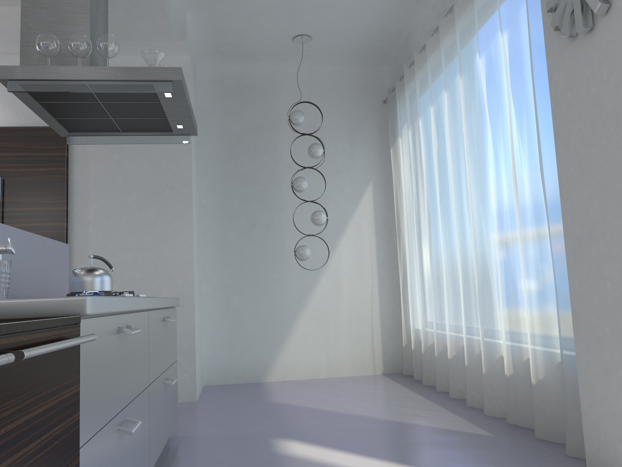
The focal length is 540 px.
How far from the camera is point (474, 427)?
11.3 feet

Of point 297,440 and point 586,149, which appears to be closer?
point 586,149

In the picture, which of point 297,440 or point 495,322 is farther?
point 495,322

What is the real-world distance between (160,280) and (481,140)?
2979 mm

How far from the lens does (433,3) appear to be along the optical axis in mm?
4818

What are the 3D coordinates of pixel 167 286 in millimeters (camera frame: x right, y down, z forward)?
(-1297, 480, 4862)

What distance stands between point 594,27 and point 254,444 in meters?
2.87

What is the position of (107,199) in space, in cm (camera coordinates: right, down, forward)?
(-185, -31, 489)

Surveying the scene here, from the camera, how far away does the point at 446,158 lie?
14.7ft

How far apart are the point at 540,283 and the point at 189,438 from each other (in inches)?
94.1

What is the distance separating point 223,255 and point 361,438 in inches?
118

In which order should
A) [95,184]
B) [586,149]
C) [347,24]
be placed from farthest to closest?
[347,24] → [95,184] → [586,149]

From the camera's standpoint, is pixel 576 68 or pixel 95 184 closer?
pixel 576 68

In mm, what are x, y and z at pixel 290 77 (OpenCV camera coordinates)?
(-239, -1778, 6146)

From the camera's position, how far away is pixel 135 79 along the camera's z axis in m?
2.79

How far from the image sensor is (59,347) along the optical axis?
120 cm

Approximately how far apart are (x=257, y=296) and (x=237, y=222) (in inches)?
32.6

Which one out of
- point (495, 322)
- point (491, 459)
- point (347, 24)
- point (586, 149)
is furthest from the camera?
point (347, 24)

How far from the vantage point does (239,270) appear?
581 cm

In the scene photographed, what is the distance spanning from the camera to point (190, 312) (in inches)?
191

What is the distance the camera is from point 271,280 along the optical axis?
230 inches

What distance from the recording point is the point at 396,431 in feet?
11.3

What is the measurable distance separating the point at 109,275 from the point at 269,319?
9.94 feet
